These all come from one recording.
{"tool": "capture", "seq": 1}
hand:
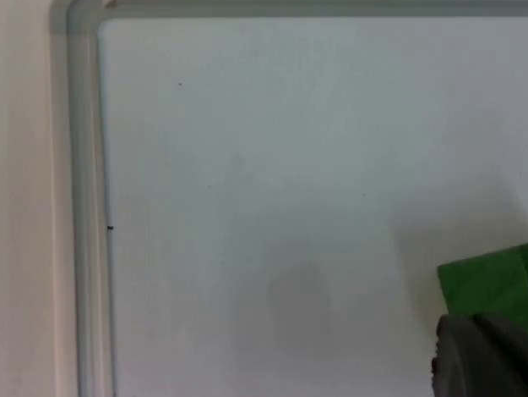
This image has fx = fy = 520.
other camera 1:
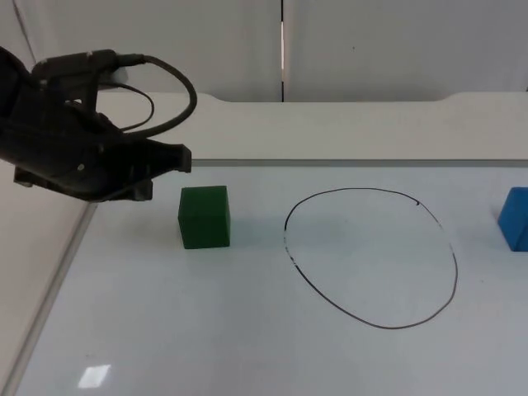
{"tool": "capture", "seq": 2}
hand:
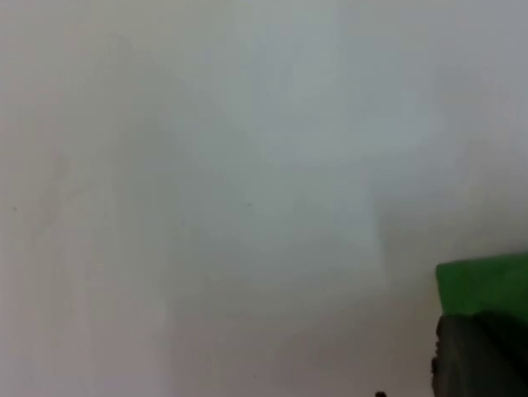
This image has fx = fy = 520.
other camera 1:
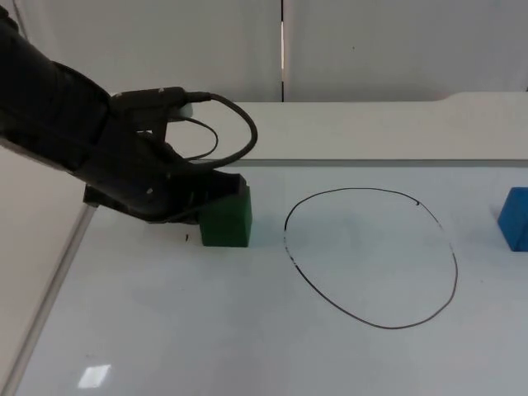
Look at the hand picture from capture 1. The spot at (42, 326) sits eighteen centimetres from the camera.
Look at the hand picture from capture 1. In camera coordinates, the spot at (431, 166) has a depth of twenty-two centimetres.
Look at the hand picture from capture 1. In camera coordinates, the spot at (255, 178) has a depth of twenty centimetres.
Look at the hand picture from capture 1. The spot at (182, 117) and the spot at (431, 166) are ten centimetres apart.
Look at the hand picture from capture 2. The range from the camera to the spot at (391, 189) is sixteen centimetres.
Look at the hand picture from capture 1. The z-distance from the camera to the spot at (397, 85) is twenty-two centimetres.
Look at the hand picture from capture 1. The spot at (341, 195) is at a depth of twenty-one centimetres.
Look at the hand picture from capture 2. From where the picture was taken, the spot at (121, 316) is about fourteen centimetres away.
